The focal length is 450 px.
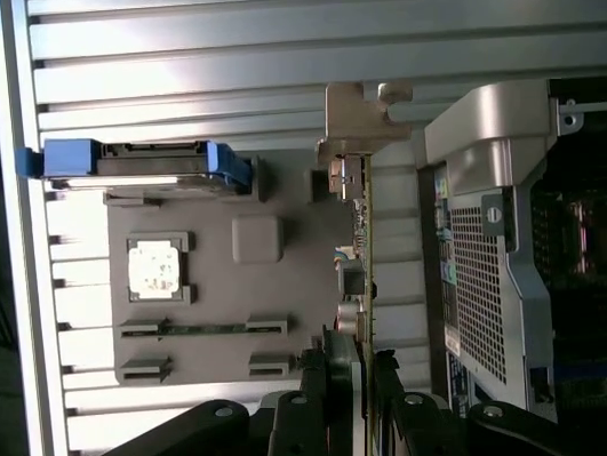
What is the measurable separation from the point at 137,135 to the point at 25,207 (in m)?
0.123

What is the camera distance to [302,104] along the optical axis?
1.348 ft

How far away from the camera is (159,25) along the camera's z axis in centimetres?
41.4

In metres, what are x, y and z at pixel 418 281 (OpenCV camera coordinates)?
(0.106, 0.049, 0.408)

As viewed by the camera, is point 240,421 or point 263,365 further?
point 263,365

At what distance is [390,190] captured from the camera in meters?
0.409

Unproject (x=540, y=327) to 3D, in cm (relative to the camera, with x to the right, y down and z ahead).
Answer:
(13.0, 5.4, 23.9)

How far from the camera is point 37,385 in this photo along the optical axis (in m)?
0.423

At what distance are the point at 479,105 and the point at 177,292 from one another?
0.284 m

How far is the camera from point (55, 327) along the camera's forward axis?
0.421m

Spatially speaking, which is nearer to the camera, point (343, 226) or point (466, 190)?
point (466, 190)

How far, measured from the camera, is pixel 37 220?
0.420 metres

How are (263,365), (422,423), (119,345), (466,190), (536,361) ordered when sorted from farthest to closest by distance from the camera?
(119,345), (263,365), (466,190), (536,361), (422,423)

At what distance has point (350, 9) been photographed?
16.06 inches

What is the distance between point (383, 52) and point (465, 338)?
26.0 centimetres

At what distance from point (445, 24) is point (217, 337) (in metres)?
0.352

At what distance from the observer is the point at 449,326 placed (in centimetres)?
37.7
